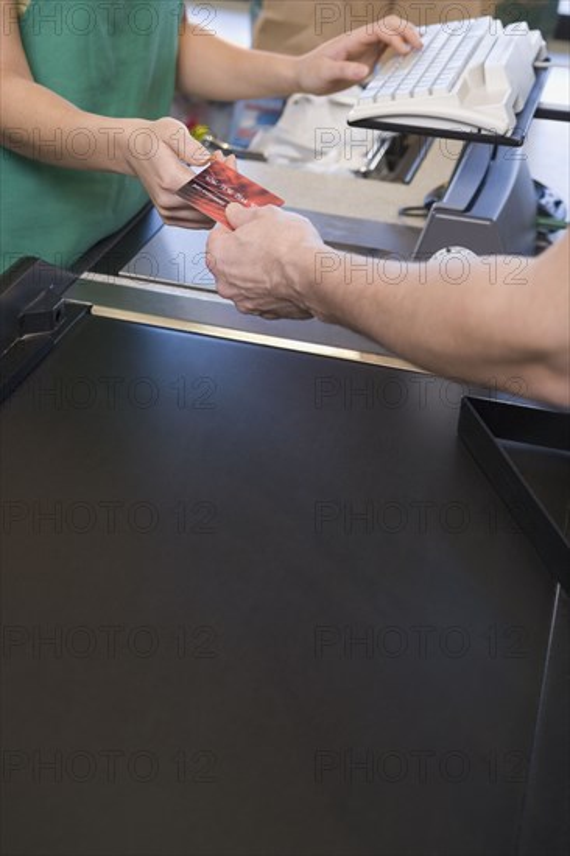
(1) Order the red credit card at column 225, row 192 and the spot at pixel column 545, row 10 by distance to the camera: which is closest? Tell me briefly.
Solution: That would be the red credit card at column 225, row 192.
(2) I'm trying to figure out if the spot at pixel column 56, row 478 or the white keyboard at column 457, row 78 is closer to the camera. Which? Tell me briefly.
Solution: The spot at pixel column 56, row 478.
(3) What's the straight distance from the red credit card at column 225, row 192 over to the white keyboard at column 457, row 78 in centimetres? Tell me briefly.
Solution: My estimate is 26 cm.
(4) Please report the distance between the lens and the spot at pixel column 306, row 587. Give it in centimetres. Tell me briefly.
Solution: Around 114 cm.
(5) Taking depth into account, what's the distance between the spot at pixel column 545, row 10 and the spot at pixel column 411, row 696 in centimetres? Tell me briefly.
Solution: I'd say 84 cm.
